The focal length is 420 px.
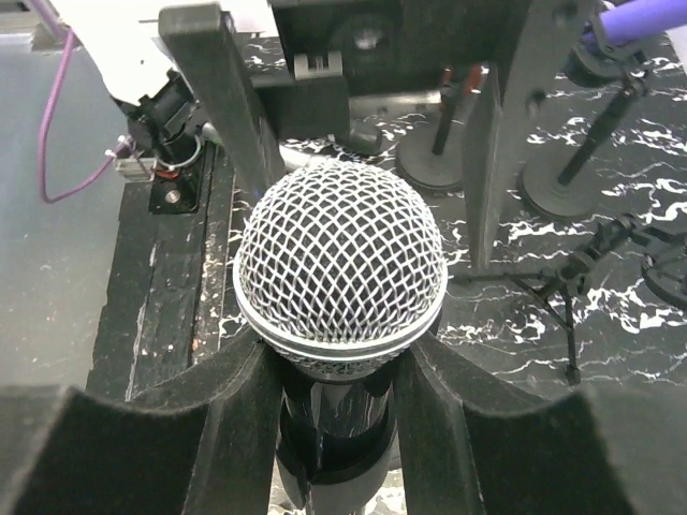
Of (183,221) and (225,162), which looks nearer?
(183,221)

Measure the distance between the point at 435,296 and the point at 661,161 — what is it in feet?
2.229

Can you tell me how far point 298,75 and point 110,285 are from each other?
0.477 metres

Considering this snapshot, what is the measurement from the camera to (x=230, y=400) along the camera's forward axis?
0.071m

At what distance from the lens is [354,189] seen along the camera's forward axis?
3.53 inches

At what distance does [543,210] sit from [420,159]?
179 mm

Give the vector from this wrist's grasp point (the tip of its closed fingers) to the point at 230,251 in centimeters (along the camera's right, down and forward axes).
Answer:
(-15.0, -3.3, 41.3)

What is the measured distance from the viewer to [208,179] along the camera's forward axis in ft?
2.013

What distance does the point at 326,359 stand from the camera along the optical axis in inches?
3.45

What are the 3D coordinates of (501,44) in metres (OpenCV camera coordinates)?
(0.061, -0.084, 0.162)

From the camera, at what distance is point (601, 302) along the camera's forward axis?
0.514m

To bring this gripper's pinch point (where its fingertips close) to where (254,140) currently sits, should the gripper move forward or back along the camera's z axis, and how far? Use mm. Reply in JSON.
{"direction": "forward", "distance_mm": 24}

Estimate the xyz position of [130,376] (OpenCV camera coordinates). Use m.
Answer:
(-0.255, 0.136, 0.498)

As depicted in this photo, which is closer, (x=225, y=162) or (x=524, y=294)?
(x=524, y=294)

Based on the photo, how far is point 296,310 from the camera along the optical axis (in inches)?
3.43

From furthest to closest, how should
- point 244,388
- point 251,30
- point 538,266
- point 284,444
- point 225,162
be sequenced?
point 251,30, point 225,162, point 538,266, point 284,444, point 244,388

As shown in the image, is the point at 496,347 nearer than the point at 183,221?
Yes

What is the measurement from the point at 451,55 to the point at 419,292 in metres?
0.129

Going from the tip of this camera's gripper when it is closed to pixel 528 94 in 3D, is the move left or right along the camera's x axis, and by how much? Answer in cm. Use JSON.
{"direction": "right", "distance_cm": 7.3}

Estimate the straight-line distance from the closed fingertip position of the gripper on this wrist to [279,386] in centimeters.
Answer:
4.0

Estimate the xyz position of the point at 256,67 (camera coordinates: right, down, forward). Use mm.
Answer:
(-146, -323, 695)

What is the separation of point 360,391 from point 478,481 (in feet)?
0.178

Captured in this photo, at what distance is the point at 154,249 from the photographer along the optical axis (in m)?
0.566

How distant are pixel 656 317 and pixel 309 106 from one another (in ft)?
1.695

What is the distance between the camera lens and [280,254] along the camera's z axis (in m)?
0.087

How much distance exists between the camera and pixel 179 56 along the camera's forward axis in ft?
0.473

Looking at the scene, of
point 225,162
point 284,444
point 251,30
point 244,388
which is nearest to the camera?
point 244,388
